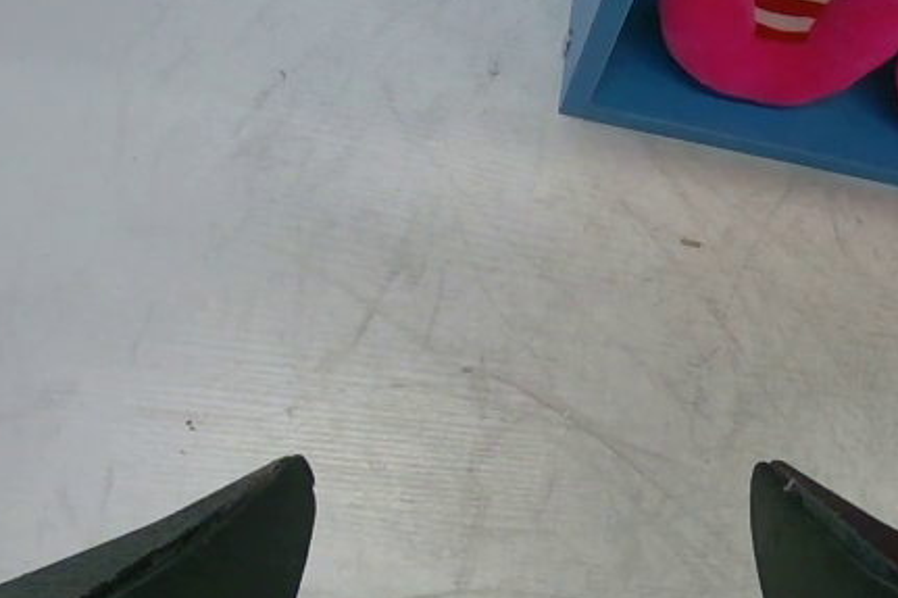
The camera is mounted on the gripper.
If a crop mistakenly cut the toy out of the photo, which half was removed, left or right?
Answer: right
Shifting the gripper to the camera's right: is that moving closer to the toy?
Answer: yes
